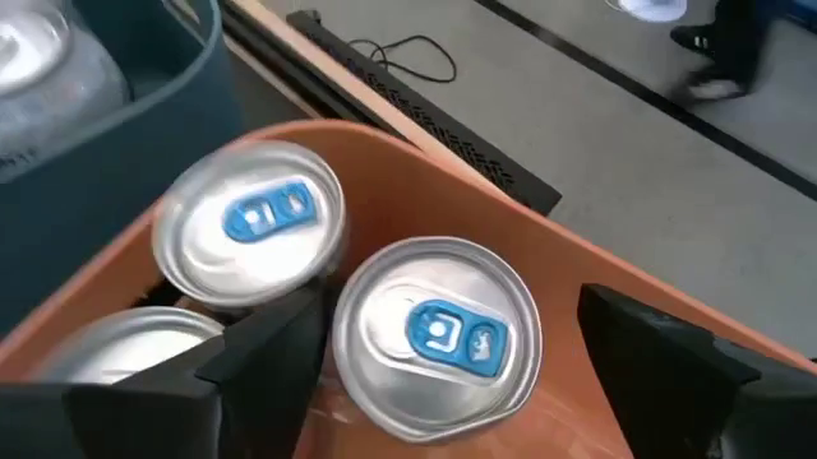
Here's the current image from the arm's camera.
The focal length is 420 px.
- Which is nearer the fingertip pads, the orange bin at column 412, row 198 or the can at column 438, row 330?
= can
